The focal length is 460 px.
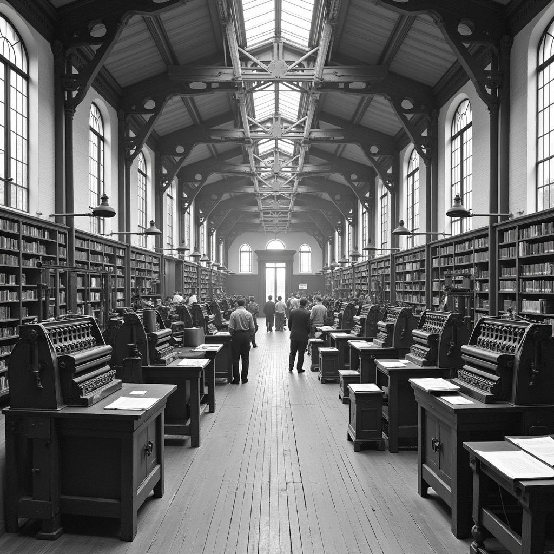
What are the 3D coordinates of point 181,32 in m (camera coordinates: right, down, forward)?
(-1.83, -4.68, 8.81)

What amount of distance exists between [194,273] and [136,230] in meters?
7.31

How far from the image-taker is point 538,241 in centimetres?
616

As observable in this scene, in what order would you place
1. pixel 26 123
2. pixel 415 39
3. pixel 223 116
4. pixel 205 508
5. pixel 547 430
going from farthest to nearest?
pixel 223 116 > pixel 415 39 > pixel 26 123 > pixel 205 508 > pixel 547 430

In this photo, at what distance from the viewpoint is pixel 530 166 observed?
6.61 m

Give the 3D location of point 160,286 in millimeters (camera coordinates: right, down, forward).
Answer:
(-3188, 259, 12609)

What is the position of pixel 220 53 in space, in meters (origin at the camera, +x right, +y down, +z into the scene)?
(-1.25, -4.95, 10.20)

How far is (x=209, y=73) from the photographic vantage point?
9.67m

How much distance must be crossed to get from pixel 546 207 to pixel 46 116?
732 cm

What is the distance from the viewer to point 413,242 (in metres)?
11.7

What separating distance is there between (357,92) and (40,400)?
357 inches

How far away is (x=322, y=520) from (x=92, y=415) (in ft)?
5.16

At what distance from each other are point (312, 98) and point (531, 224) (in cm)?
593

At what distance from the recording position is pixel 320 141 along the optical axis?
1285 centimetres

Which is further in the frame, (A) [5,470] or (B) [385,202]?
(B) [385,202]

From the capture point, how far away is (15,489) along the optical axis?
270 centimetres

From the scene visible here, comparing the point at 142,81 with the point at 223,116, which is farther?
the point at 223,116

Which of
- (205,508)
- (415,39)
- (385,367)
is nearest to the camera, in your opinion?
(205,508)

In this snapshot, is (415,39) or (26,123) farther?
(415,39)

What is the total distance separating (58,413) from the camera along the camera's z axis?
2656 mm

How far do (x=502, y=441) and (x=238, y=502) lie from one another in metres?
1.77

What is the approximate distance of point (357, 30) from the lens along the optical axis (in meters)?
8.90

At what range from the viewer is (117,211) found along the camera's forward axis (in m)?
9.99
